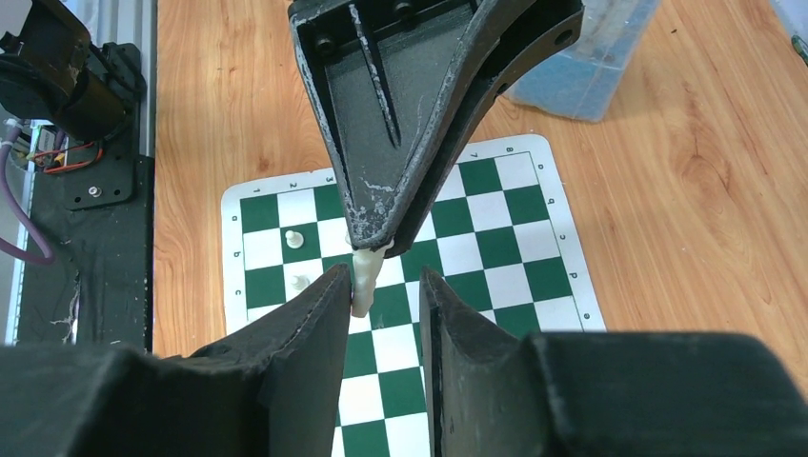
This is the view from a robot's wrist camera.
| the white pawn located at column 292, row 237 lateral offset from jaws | 9.5 centimeters to the left |
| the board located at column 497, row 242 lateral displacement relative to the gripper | 9.8 centimeters to the right |
